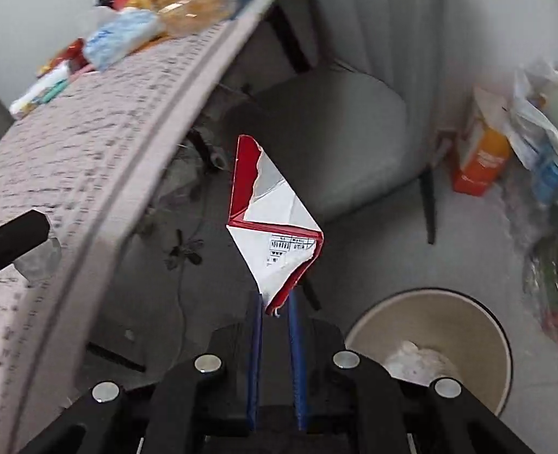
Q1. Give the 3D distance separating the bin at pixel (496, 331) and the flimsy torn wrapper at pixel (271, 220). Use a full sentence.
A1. The bin at pixel (496, 331) and the flimsy torn wrapper at pixel (271, 220) sit about 39 centimetres from each other.

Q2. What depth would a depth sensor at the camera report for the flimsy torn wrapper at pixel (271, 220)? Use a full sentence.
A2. In this image, the depth of the flimsy torn wrapper at pixel (271, 220) is roughly 15 centimetres.

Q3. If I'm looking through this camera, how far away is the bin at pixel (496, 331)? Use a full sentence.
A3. Seen from the camera, the bin at pixel (496, 331) lies at a depth of 36 centimetres.

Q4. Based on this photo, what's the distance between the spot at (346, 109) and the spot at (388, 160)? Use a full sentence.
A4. A straight line from the spot at (346, 109) to the spot at (388, 160) would be 18 centimetres long.

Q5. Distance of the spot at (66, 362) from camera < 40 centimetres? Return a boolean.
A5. true

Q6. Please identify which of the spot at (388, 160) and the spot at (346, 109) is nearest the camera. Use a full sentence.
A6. The nearer to the camera, of the spot at (388, 160) and the spot at (346, 109), is the spot at (388, 160).

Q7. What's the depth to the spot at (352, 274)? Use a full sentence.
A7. Along the camera's viewing axis, the spot at (352, 274) is 93 centimetres out.

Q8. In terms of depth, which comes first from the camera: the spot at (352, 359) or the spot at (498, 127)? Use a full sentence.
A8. The spot at (352, 359) and the spot at (498, 127) differ in depth, and the closer of them is the spot at (352, 359).

